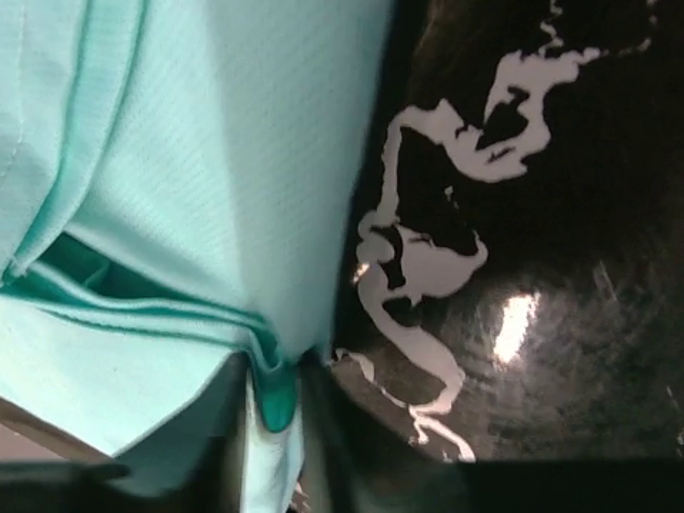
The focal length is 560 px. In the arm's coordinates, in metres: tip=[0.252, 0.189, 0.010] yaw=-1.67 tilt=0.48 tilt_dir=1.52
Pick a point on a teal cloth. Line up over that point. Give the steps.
Teal cloth: at (92, 150)
Where the gripper would land: (273, 366)
Offset right in the image ≈ -0.035 m
Offset up in the image ≈ 0.062 m
Image right, in the arm's axes = (cos(yaw), sin(yaw)) = (cos(-1.67), sin(-1.67)) = (-0.099, -0.995)
Image up, in the arm's axes = (-sin(yaw), cos(yaw)) = (0.995, -0.099)
Move = offset right * image right + offset up * image up = -0.035 * (-0.099, -0.995) + 0.062 * (0.995, -0.099) = (0.065, 0.029) m
New position = tip + move = (0.252, 0.189) + (0.065, 0.029) = (0.317, 0.218) m
Distance to move = sqrt(0.065^2 + 0.029^2) = 0.071 m
Lined up already (within 0.02 m)? 0.071 >= 0.02, so no
